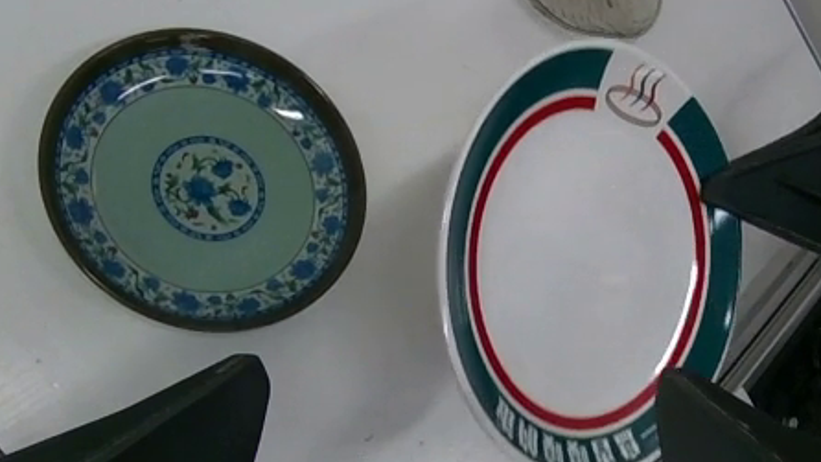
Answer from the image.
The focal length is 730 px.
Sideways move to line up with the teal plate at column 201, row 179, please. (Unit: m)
Roughly 0.136 m left for the teal plate at column 201, row 179.
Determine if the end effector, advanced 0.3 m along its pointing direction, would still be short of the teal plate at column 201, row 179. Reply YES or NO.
NO
